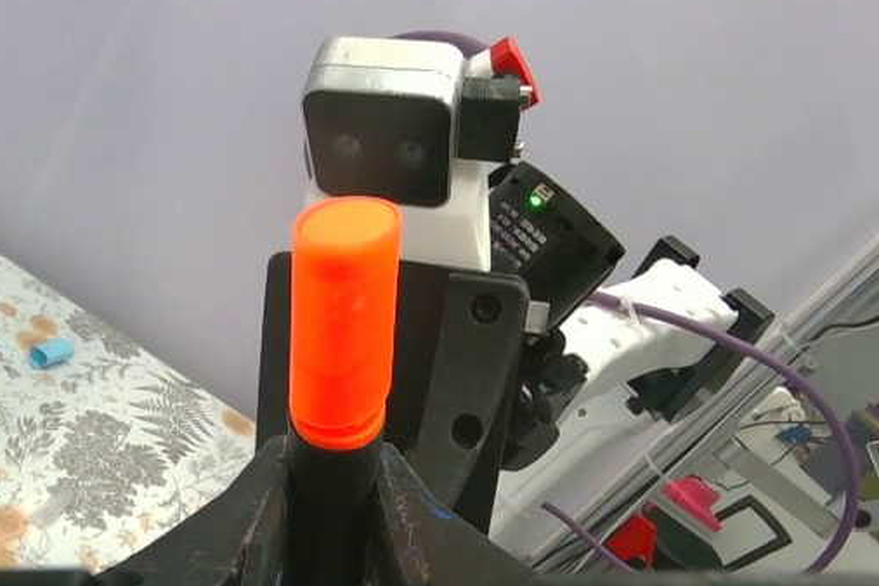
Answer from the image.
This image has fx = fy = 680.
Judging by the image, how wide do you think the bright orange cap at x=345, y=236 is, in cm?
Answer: It measures about 1.5 cm.
